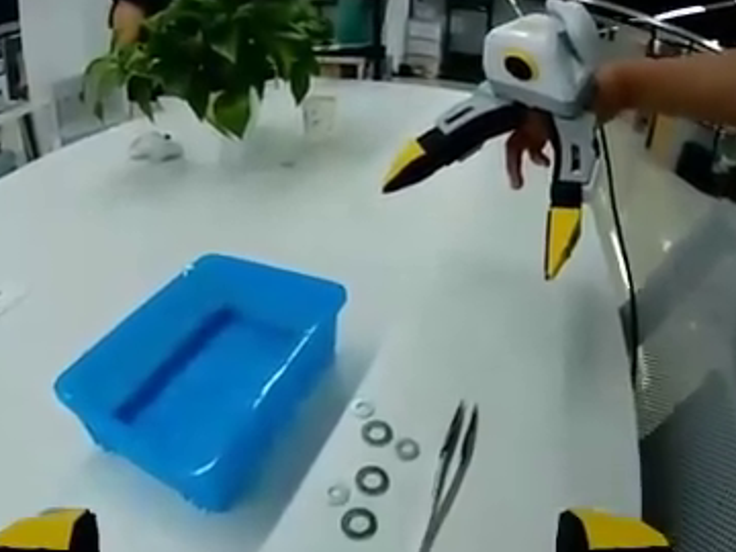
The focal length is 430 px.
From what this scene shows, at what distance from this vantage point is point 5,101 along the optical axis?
2.324 m

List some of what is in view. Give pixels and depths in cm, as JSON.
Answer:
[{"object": "blue plastic container", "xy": [201, 369], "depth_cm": 28.4}]

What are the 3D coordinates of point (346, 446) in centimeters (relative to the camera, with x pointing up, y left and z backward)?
(-10.1, 1.2, -24.3)

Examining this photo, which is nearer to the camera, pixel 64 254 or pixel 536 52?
pixel 536 52

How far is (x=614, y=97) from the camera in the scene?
28.8 centimetres

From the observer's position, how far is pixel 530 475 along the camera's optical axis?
0.230m

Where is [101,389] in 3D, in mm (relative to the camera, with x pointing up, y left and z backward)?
(-68, 166, -226)

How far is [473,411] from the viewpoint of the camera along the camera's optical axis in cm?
27.2

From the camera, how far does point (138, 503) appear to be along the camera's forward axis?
19.2 centimetres

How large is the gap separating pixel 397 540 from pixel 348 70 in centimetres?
314.5

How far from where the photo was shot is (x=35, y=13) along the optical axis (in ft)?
7.248

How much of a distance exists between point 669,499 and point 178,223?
575mm

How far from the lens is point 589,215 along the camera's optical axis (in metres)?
0.597

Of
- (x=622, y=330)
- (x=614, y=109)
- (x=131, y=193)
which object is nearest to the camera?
(x=614, y=109)

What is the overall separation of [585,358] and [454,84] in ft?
18.433

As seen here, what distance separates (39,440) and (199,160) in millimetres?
576

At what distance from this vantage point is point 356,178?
2.052 feet

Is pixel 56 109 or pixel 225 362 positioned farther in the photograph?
pixel 56 109
